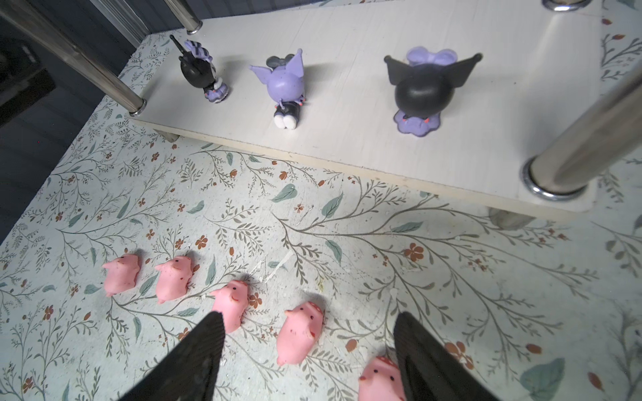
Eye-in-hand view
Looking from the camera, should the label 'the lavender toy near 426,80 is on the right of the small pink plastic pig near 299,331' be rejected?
no
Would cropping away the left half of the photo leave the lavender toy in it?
yes
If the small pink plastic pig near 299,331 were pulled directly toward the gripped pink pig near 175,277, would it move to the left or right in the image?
left
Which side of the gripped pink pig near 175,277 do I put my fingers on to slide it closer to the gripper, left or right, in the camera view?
left
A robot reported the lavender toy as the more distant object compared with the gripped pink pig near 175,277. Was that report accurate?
no
